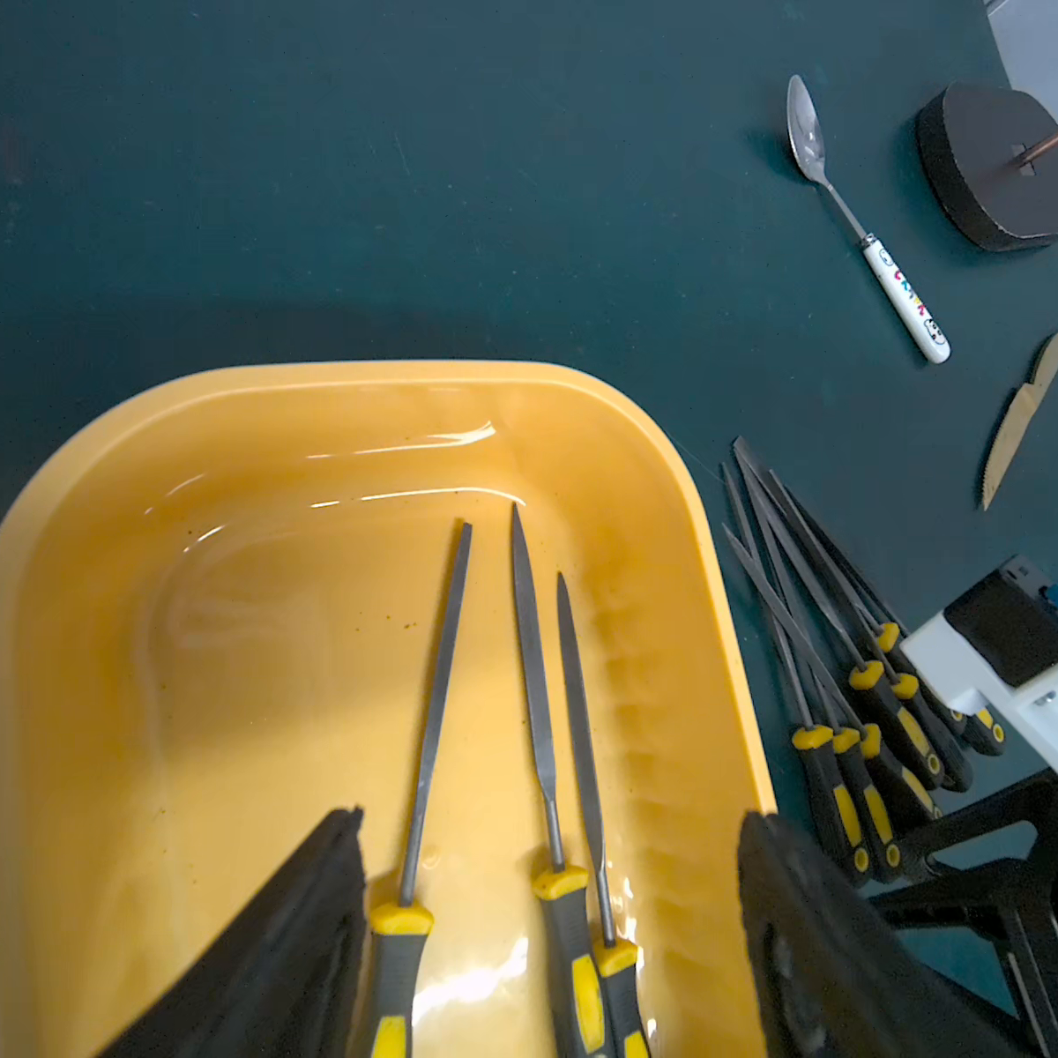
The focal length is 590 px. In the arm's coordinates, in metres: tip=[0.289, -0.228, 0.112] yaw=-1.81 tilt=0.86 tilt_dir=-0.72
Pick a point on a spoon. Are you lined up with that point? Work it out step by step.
Spoon: pixel (800, 108)
Going straight down, the gripper lands at: (410, 774)
Offset right in the picture ~ 0.201 m
Offset up in the picture ~ 0.326 m
Picture right, in the arm's axes = (cos(yaw), sin(yaw)) = (cos(-1.81), sin(-1.81)) = (-0.237, -0.972)
Picture up, in the arm's axes = (-sin(yaw), cos(yaw)) = (0.972, -0.237)
Move = offset right * picture right + offset up * picture up = 0.201 * (-0.237, -0.972) + 0.326 * (0.972, -0.237) = (0.269, -0.273) m
Target = tip + move = (0.289, -0.228) + (0.269, -0.273) = (0.558, -0.501) m
Distance to move = sqrt(0.269**2 + (-0.273)**2) = 0.383 m
Lined up (within 0.02 m)? 0.383 >= 0.02, so no
